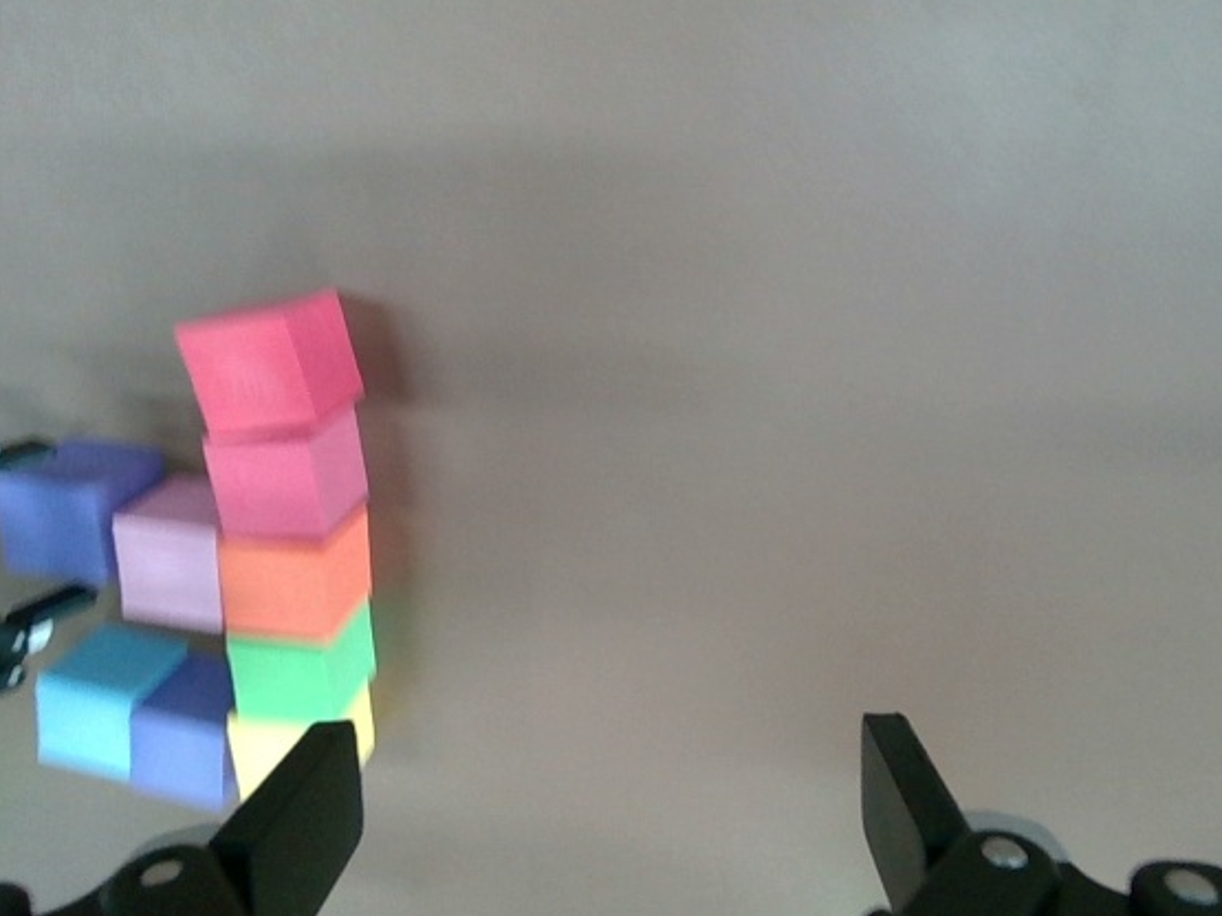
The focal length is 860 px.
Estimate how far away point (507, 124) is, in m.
0.439
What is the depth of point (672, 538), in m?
0.511
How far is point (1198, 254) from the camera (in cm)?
42.9
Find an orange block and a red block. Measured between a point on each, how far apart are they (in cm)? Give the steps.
Orange block: at (289, 589), depth: about 47.2 cm
Red block: at (274, 368), depth: about 42.5 cm
Offset across the image: about 12.0 cm
Depth offset = 47.2 - 42.5 = 4.7 cm
Straight-line distance = sqrt(offset across the image^2 + depth offset^2) = sqrt(12.0^2 + 4.7^2) = 12.9 cm
